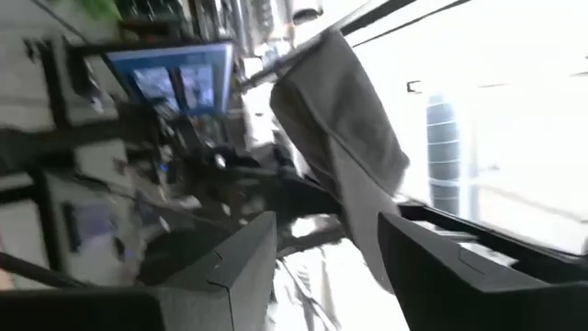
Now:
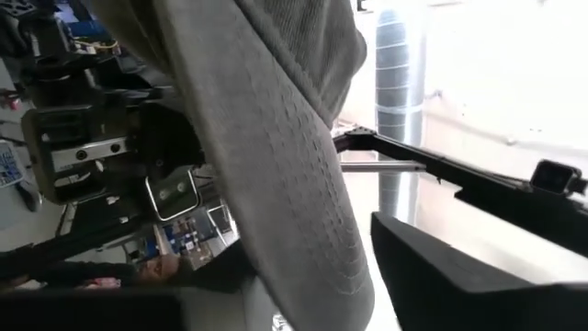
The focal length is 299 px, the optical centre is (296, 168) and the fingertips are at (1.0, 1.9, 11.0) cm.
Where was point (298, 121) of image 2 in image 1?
[376, 195]
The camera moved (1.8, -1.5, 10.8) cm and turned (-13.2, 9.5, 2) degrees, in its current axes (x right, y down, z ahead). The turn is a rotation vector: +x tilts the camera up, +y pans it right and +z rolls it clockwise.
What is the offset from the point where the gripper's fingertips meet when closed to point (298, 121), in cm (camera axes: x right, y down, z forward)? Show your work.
Match in image 1: (376, 195)
Lens distortion: small
Without the rotation = (376, 195) rotated by (13.2, -9.5, -2) degrees = (325, 124)
Disparity in x = 325 − 298 = 27 px
Pixels from centre = 325 − 296 = 29 px
Depth = (focal length × move right − pixels from centre × move ahead) ÷ disparity = (299 × 1.8 − 29 × 10.8) ÷ 27 = (538.2 − 313.2) ÷ 27 = 225 ÷ 27 = 8.3 cm
Right of the camera = (x − centre x) × depth ÷ focal length = (298 − 296) × 8.3 ÷ 299 = 0.1 cm
Down from the camera = (y − centre y) × depth ÷ focal length = (121 − 168) × 8.3 ÷ 299 = -1.3 cm
Offset = (right, down, depth) − fingertips = (0.1, -1.3, 8.3) − (1.0, 1.9, 11.0) = (-0.9, -3.2, -2.7) cm
Would the fingertips close on that exact spot? no
